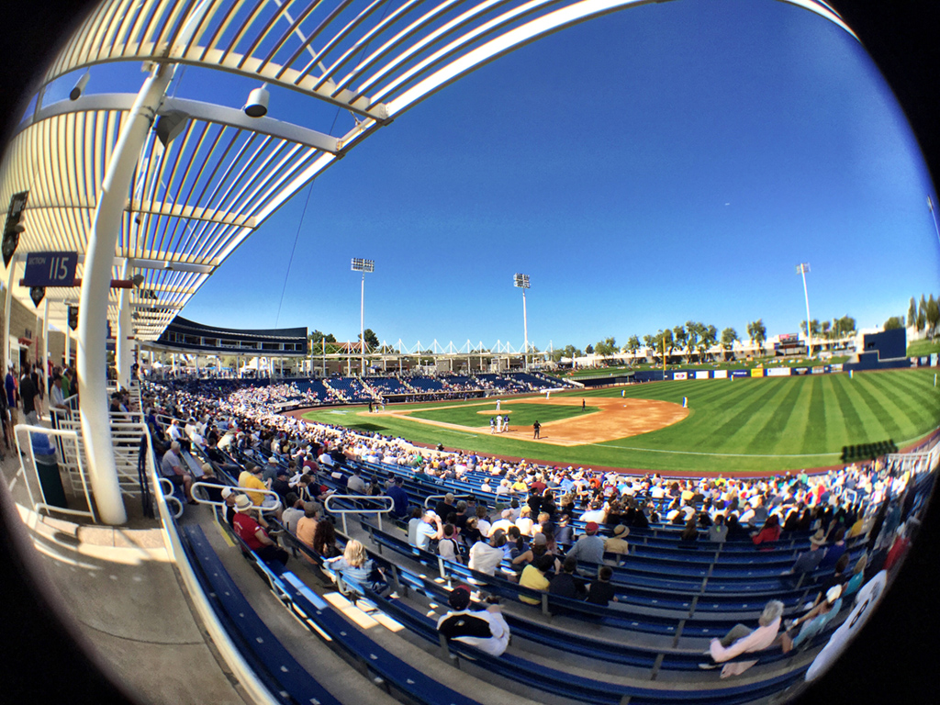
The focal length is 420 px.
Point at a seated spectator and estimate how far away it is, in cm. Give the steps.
Location: (744, 641)
Endpoints: (706, 668), (782, 610)
Size in pixels = √((782 − 706)² + (668 − 610)²) = 96 px
Real size ≈ 111.0 cm
Distance = focal length × real size / size in pixels = 420 × 111.0 / 96 = 485.6 cm
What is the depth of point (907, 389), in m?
6.13
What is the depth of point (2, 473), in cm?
534.8
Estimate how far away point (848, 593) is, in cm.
539.2
